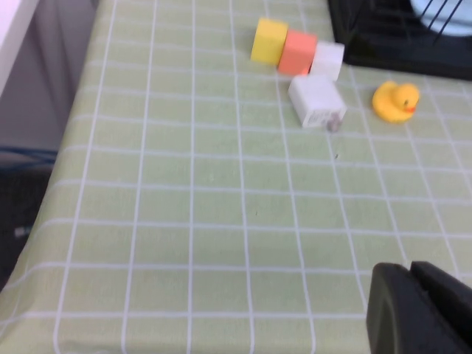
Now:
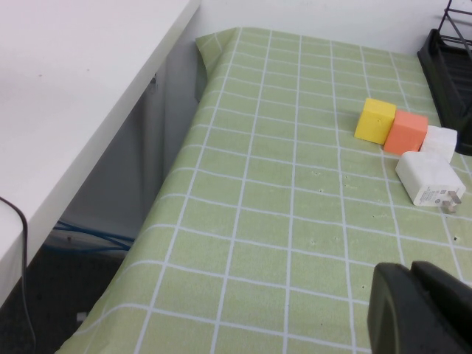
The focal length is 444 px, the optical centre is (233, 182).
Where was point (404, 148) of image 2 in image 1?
[295, 70]
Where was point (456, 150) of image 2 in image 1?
[345, 63]
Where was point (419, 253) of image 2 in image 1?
[305, 174]
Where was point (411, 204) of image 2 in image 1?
[301, 127]
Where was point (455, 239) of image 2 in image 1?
[336, 156]
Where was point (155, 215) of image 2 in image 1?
[60, 171]
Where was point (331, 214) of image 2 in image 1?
[229, 148]
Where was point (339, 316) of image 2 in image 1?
[235, 243]
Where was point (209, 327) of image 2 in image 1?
[124, 272]
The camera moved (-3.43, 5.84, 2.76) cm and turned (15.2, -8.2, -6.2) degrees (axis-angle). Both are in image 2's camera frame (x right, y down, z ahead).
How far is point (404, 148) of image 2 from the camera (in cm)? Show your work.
In image 1: (295, 70)
Lens distortion: small
With the camera's turn undone = (295, 70) rotated by (-15.2, 8.2, 6.2) degrees = (365, 199)
Parallax in y = 199 - 148 = 51 px
Pixels from centre = 199 - 182 = 17 px
Depth = (focal length * move down - pixels from centre * move ahead) / parallax = (444 * 5.84 - 17 * 2.76) / 51 = (2592.96 - 46.92) / 51 = 2546.04 / 51 = 49.9 cm
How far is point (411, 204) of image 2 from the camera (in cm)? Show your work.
In image 1: (301, 127)
Lens distortion: small
With the camera's turn undone = (301, 127) rotated by (-15.2, 8.2, 6.2) degrees = (368, 257)
Parallax in y = 257 - 204 = 53 px
Pixels from centre = 257 - 182 = 75 px
Depth = (focal length * move down - pixels from centre * move ahead) / parallax = (444 * 5.84 - 75 * 2.76) / 53 = (2592.96 - 207) / 53 = 2385.96 / 53 = 45.0 cm
